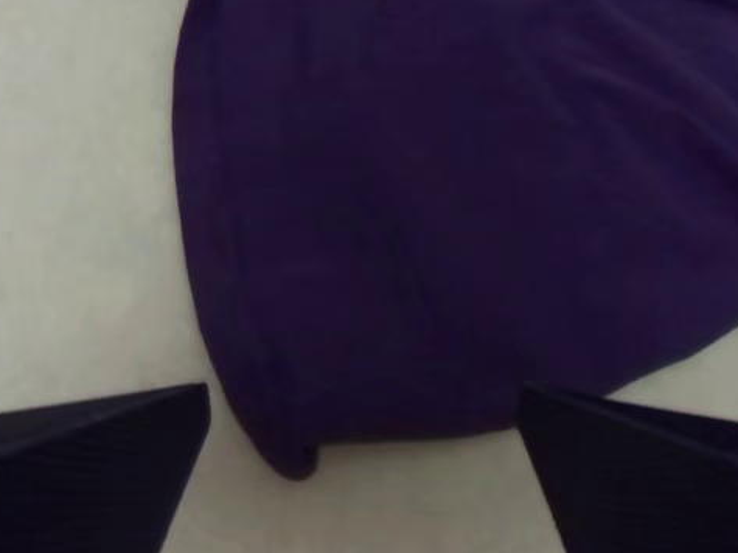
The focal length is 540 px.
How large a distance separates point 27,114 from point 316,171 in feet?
0.36

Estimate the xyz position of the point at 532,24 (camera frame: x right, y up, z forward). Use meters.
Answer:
(0.069, 0.106, 0.200)

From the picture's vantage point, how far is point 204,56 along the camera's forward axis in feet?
0.56

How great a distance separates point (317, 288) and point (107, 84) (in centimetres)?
10.5

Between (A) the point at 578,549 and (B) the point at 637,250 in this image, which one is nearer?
(A) the point at 578,549

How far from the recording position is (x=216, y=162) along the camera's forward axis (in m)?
0.16

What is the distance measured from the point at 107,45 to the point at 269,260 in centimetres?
10.6

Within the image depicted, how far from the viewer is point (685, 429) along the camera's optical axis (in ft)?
0.20

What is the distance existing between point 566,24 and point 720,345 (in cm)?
15.2

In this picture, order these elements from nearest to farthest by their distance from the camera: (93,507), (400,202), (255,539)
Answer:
(93,507) < (255,539) < (400,202)

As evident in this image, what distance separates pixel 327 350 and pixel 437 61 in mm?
113

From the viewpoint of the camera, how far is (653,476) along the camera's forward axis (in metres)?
0.06

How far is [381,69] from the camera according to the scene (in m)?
0.18

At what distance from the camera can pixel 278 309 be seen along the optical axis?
0.516 ft

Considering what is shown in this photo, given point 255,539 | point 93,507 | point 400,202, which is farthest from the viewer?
point 400,202

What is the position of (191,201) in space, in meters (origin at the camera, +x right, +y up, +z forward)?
(-0.055, 0.023, 0.160)

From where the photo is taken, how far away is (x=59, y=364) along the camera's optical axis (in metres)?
0.14

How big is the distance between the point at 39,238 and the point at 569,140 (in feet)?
0.63

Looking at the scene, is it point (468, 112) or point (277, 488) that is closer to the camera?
point (277, 488)

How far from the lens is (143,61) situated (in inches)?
6.73

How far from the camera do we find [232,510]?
142 mm

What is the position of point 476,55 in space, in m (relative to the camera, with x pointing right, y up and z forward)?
(0.042, 0.085, 0.192)

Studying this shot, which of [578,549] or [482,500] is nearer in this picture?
[578,549]
